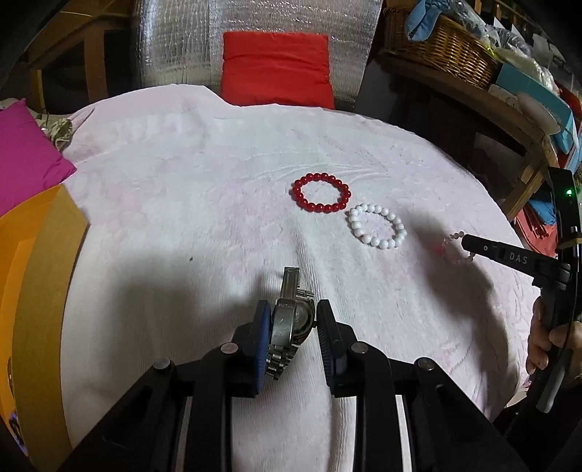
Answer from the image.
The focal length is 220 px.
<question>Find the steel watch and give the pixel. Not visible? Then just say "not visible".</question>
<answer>(291, 320)</answer>
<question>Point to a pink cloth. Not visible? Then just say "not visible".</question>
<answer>(218, 182)</answer>
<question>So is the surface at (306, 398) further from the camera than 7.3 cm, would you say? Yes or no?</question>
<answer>yes</answer>
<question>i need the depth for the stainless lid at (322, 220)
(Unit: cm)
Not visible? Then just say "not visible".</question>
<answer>not visible</answer>
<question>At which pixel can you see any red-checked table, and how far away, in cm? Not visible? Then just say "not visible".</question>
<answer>not visible</answer>
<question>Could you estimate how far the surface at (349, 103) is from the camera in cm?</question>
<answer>Somewhere near 85.8 cm.</answer>
